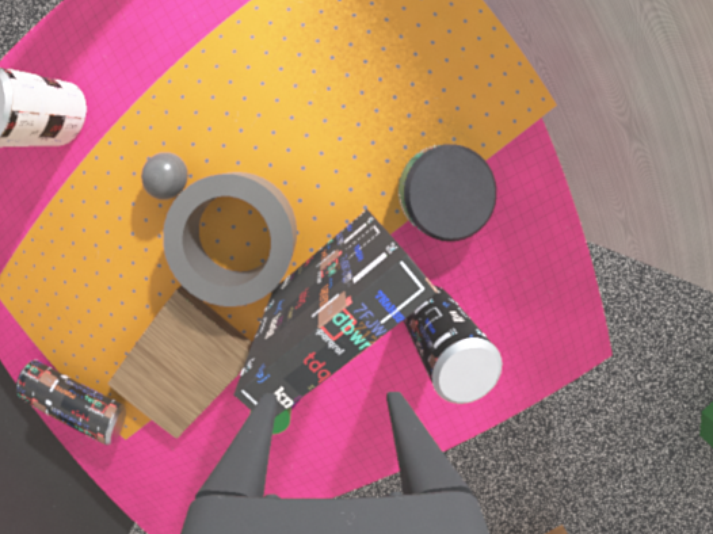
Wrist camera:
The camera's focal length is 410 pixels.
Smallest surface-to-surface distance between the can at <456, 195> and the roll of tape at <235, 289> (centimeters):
9.6 centimeters
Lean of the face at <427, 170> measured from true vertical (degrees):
90°
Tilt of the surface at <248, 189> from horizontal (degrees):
1°
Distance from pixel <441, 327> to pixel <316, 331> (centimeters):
13.4 centimeters
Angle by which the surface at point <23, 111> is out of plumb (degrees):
0°
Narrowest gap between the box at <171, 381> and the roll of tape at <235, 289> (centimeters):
2.1 centimeters
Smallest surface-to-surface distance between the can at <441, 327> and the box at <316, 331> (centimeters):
6.4 centimeters
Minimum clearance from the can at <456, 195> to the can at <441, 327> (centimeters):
4.8 centimeters
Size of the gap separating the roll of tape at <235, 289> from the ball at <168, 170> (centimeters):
0.6 centimeters
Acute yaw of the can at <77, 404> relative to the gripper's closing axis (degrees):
24°
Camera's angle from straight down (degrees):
15°
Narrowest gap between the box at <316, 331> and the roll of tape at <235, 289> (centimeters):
0.7 centimeters
